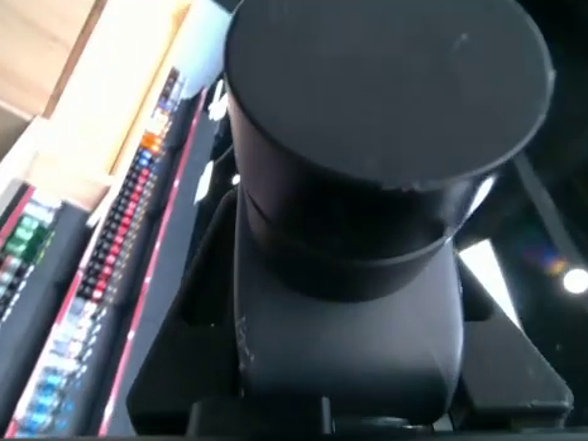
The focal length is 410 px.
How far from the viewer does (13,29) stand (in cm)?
64.7

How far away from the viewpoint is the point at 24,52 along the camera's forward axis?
674mm

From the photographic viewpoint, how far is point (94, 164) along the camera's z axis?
869mm

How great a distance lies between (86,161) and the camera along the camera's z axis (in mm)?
863

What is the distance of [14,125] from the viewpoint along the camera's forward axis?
29.86 inches

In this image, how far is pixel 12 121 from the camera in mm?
756

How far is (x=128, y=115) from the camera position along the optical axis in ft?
3.20
